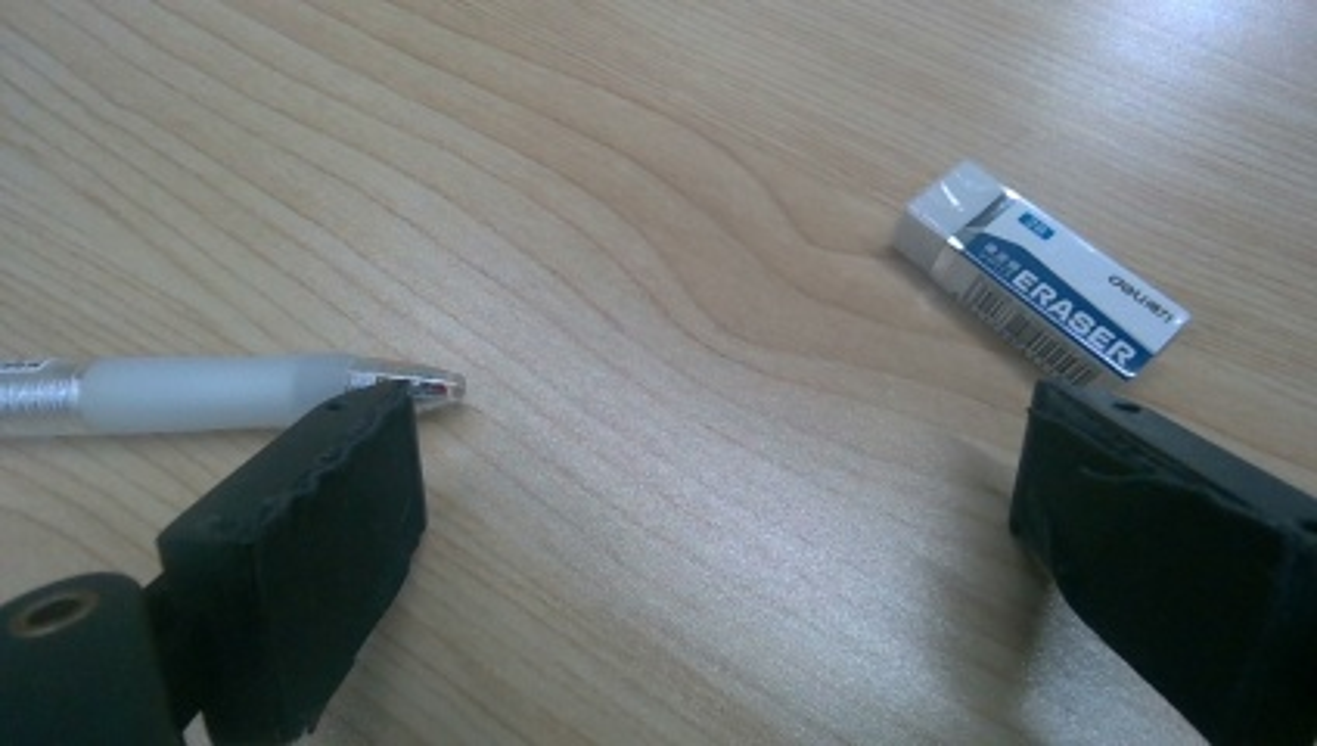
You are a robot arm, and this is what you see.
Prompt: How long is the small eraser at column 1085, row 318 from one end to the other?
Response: 4.3 centimeters end to end.

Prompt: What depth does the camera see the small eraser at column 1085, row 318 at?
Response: It's 10.4 centimeters away.

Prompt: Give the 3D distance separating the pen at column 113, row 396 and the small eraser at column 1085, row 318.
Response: 14.8 centimeters

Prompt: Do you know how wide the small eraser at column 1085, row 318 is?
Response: Around 2.2 centimeters across.

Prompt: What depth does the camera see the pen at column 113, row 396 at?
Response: It's about 10.0 centimeters away.

